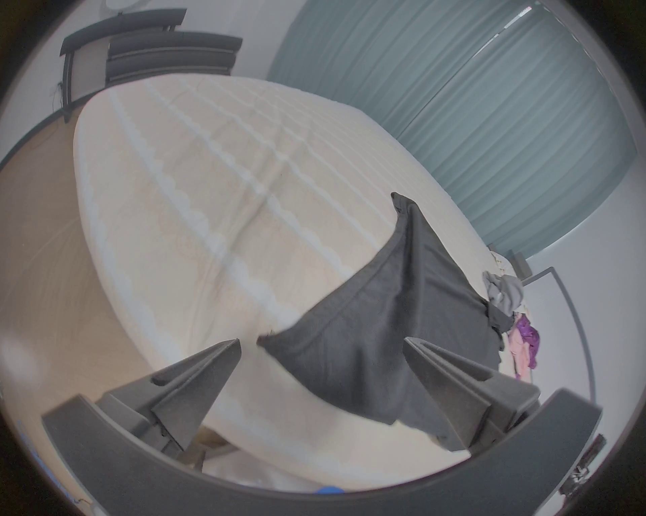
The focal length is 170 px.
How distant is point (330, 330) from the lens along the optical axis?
0.436 feet

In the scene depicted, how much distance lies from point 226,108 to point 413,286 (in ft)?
1.383

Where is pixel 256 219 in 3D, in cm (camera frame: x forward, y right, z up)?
(15.5, -6.1, 3.6)

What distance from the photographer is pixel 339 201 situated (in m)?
0.236

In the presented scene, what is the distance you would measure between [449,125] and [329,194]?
61.39 inches

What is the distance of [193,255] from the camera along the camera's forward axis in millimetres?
113

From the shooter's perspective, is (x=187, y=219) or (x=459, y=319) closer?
(x=187, y=219)

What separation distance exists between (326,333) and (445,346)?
0.199 metres

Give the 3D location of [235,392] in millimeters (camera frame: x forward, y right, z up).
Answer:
(87, -56, -86)

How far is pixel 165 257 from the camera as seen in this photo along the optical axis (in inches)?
3.97

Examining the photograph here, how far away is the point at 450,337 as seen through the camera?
0.216 meters

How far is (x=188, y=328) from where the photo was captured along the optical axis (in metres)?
0.091

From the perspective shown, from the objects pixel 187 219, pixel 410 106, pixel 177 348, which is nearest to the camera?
pixel 177 348

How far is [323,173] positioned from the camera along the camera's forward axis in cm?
25.3

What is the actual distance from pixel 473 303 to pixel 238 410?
18.92 inches

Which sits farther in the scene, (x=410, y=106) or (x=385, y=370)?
(x=410, y=106)

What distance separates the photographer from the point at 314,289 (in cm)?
15.1

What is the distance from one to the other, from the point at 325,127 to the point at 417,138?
129.8 centimetres

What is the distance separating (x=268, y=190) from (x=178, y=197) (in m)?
0.091

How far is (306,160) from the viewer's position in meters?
0.249

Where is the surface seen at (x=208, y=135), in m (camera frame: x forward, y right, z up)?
(0.172, -0.147, 0.158)

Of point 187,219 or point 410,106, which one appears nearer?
point 187,219

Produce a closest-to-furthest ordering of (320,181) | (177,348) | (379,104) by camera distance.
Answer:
(177,348)
(320,181)
(379,104)
